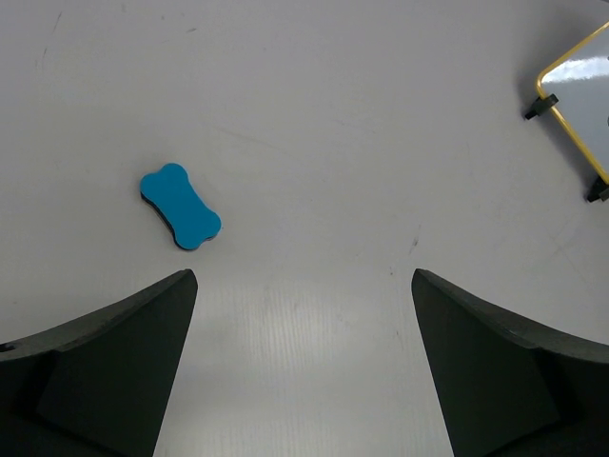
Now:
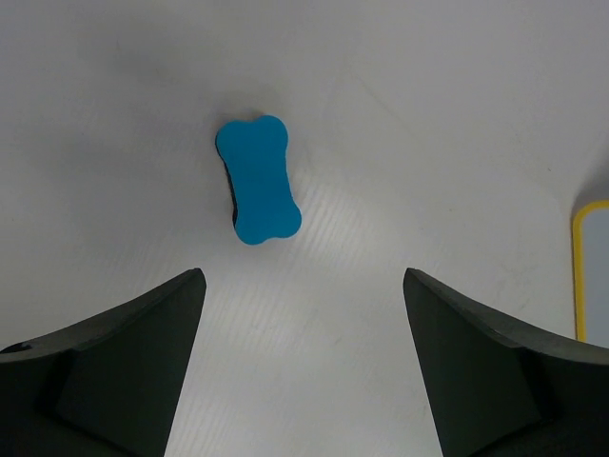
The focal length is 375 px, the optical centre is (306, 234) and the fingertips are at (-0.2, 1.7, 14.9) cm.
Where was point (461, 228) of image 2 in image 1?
[339, 191]
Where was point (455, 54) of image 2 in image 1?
[275, 92]
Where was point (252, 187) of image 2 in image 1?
[177, 209]
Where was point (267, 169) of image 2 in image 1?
[182, 195]
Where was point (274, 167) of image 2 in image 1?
[186, 193]
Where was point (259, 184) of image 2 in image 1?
[180, 206]
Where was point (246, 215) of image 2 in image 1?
[182, 229]
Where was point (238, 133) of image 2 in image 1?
[153, 180]
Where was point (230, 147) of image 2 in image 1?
[151, 189]
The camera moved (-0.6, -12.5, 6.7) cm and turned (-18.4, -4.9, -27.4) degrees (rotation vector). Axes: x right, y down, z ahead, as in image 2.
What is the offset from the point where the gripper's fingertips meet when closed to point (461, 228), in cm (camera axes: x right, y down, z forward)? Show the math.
In image 1: (339, 191)
Lens distortion: small
With the camera's turn undone = (339, 191) rotated by (18.4, 4.9, 27.4) degrees = (423, 94)
Parallax in y = 94 - 228 = -134 px
Pixels from centre = 94 - 234 = -140 px
Depth = (focal length × move down - pixels from centre × move ahead) / parallax = (375 × (-12.5) - (-140) × 6.7) / (-134) = (-4687.5 - (-938)) / (-134) = -3749.5 / (-134) = 28.0 cm
Right of the camera = (x - centre x) × depth / focal length = (461 - 306) × 28.0 / 375 = 11.6 cm
Down from the camera = (y - centre y) × depth / focal length = (228 - 234) × 28.0 / 375 = -0.4 cm
From the fingertips = (right, down, depth) - fingertips = (11.6, -0.4, 28.0) - (-0.2, 1.7, 14.9) = (11.8, -2.1, 13.1) cm
Between the fingers? no
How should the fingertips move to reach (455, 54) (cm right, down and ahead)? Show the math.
In image 1: (275, 92)
Lens distortion: small
With the camera's turn undone = (275, 92) rotated by (18.4, 4.9, 27.4) degrees = (419, -57)
Parallax in y = -57 - 54 = -111 px
Pixels from centre = -57 - 234 = -291 px
Depth = (focal length × move down - pixels from centre × move ahead) / parallax = (375 × (-12.5) - (-291) × 6.7) / (-111) = (-4687.5 - (-1949.7)) / (-111) = -2737.8 / (-111) = 24.7 cm
Right of the camera ≈ 9.9 cm
Down from the camera ≈ -12.0 cm
From the fingertips = (right, down, depth) - fingertips = (9.9, -12.0, 24.7) - (-0.2, 1.7, 14.9) = (10.1, -13.7, 9.8) cm
Between the fingers? no
